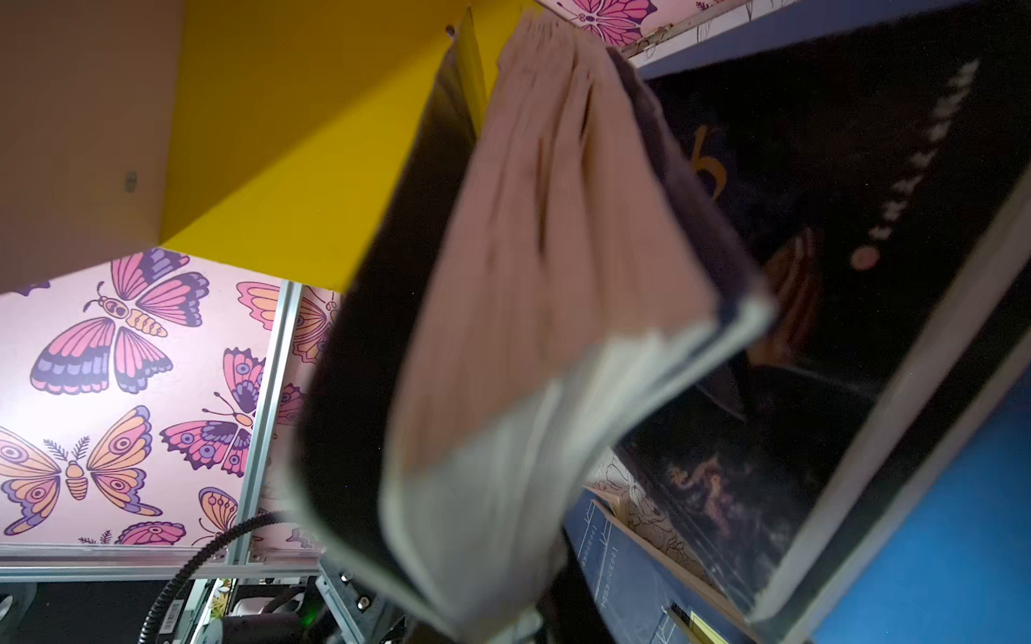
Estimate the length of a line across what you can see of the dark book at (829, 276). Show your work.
Real size ≈ 13.5 cm
Endpoints: (803, 577), (851, 33)
Size in the image = sqrt((851 - 803)^2 + (577 - 33)^2) = 546 px
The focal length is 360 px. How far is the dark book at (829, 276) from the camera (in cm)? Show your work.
Distance = focal length * real size / size in the image = 360 * 13.5 / 546 = 8.9 cm
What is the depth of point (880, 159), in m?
0.09
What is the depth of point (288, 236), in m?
0.22
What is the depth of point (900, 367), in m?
0.08
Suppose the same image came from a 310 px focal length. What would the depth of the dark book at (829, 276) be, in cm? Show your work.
Distance = focal length * real size / size in the image = 310 * 13.5 / 546 = 7.7 cm
